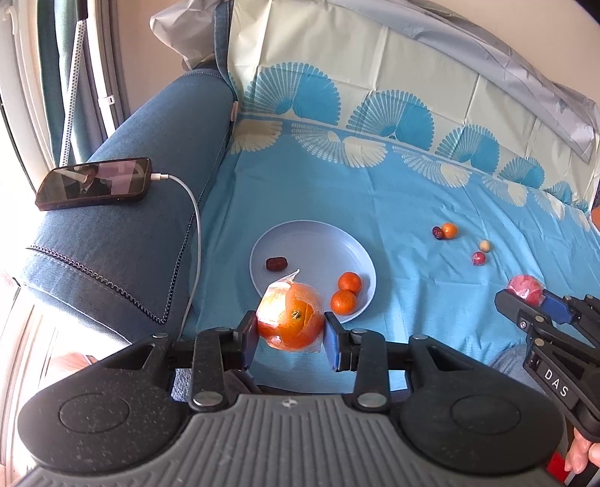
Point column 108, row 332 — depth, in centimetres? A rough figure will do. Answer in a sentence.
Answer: It's about 23 cm away.
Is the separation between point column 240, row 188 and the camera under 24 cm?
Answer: Nope
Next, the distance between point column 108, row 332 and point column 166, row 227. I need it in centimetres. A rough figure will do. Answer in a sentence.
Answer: It's about 16 cm.
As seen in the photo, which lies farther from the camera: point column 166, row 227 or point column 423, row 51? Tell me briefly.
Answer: Probably point column 423, row 51.
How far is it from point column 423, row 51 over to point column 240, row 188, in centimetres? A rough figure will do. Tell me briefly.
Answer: ~63 cm
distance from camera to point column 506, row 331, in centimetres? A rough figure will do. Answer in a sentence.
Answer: The camera is 41 cm from point column 506, row 331.
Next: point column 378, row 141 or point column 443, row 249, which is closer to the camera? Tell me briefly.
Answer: Point column 443, row 249, I think.
